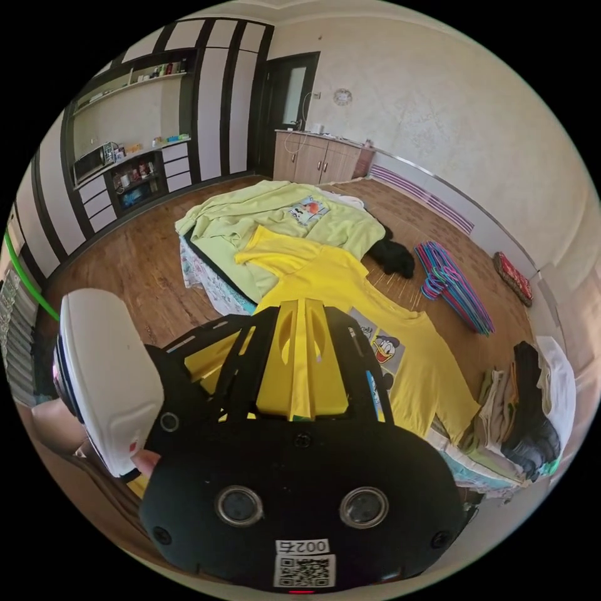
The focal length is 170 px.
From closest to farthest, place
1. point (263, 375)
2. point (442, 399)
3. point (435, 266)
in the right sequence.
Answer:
point (263, 375)
point (442, 399)
point (435, 266)

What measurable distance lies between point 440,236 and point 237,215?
5.257 ft

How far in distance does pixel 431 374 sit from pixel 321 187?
1.459 metres

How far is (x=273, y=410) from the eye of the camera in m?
0.058

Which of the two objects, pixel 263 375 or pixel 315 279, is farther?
pixel 315 279

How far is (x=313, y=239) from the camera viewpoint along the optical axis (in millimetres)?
616

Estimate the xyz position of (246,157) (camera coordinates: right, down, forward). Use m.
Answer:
(-1.120, -2.925, 2.700)

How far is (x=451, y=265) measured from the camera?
66.5cm

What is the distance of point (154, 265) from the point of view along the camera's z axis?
1.328 metres

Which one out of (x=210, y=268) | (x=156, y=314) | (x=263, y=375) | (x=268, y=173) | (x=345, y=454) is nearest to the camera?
(x=345, y=454)

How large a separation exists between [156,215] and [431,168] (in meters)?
3.849

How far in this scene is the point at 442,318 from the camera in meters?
0.589

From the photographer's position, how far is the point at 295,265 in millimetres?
498

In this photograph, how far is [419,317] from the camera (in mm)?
548

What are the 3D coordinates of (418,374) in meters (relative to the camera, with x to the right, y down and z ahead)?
(0.338, 0.206, 0.420)

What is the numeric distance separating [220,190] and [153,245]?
1604 millimetres

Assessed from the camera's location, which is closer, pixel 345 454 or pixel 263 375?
pixel 345 454

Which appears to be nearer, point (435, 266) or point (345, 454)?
point (345, 454)

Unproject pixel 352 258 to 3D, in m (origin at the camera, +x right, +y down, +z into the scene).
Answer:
(0.172, -0.156, 0.583)

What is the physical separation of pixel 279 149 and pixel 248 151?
123.4cm

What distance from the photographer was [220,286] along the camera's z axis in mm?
598

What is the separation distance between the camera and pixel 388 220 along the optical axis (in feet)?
3.550

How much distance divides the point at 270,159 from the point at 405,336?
3713 millimetres
